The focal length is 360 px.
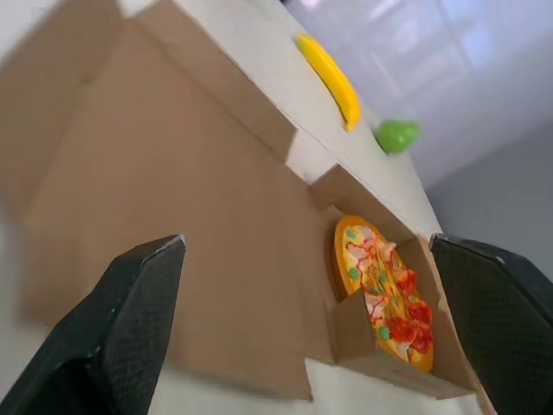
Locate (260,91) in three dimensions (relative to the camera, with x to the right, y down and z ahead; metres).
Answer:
(-0.014, -0.101, 0.313)

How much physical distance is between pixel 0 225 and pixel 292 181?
241 millimetres

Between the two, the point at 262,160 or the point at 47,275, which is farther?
the point at 262,160

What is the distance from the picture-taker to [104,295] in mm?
65

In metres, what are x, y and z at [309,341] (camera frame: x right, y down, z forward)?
(0.022, 0.090, 0.239)

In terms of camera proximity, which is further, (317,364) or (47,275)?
(317,364)

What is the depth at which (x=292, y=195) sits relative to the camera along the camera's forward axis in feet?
1.06

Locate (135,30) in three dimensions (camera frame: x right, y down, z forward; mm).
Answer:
(-100, -126, 254)

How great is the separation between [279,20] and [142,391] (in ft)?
2.04

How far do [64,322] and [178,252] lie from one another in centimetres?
3.6

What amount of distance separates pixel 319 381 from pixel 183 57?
25.3 centimetres

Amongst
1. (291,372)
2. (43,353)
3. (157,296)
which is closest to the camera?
(43,353)

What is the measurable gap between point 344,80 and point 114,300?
62.1cm

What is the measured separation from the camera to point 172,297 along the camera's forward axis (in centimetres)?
9.0

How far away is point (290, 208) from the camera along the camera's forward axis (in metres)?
0.31

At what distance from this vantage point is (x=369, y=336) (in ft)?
0.81

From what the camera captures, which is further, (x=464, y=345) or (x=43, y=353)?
(x=464, y=345)

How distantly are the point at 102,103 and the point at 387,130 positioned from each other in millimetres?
643

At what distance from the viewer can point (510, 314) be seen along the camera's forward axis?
0.07m

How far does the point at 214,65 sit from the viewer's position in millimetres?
288

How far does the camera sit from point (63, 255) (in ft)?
0.45

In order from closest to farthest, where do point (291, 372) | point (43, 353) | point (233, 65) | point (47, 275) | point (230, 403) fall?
point (43, 353) → point (47, 275) → point (230, 403) → point (291, 372) → point (233, 65)

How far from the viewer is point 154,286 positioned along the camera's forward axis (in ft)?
0.25
